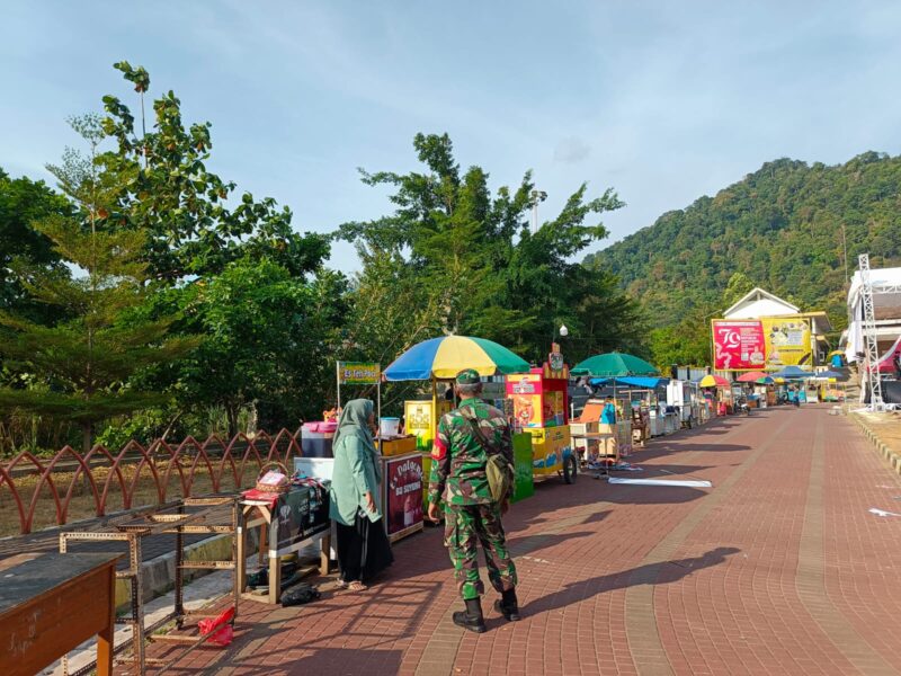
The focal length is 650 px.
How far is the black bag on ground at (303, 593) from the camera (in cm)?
529.7
